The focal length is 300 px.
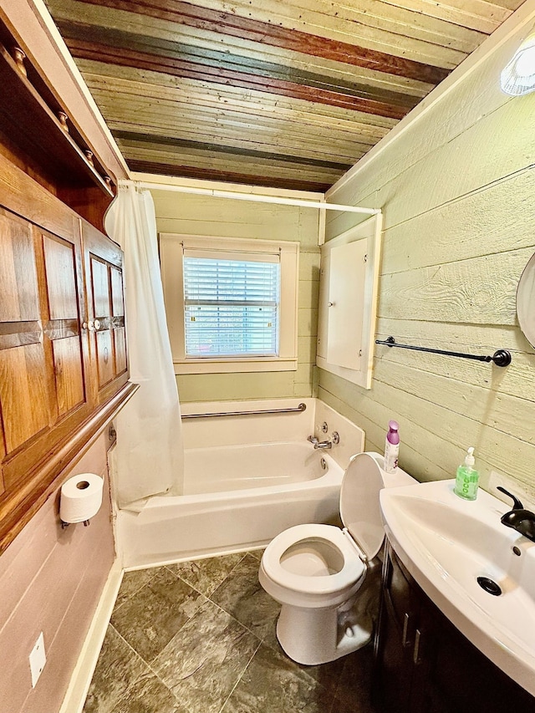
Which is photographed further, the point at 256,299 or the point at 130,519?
the point at 256,299

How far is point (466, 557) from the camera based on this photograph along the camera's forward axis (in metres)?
0.94

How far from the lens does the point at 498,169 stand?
3.43 ft

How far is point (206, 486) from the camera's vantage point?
2.45 m

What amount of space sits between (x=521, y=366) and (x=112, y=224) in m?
1.98

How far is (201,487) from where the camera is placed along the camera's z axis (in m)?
2.43

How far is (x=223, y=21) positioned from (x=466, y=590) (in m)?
1.95

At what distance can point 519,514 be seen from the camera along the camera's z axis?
870 mm

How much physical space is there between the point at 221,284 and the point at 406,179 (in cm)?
145

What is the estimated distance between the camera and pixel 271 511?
1.89 meters

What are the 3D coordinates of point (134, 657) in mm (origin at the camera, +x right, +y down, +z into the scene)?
(-588, 1328, 1331)

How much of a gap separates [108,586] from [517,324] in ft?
7.16

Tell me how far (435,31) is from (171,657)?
8.88 feet

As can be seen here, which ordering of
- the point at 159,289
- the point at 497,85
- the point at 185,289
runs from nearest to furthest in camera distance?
the point at 497,85, the point at 159,289, the point at 185,289

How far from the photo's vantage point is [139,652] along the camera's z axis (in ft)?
4.43

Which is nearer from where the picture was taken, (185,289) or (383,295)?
(383,295)

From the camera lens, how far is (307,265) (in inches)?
101

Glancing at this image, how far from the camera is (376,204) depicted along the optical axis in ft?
5.82

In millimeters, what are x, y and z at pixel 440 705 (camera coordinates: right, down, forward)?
(439, 884, 763)

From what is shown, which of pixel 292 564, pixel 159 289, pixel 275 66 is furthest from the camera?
pixel 159 289

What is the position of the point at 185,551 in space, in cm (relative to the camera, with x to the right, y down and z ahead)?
(-50, 119, 184)

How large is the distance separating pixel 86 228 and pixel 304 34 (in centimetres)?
106

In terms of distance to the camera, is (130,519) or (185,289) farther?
(185,289)
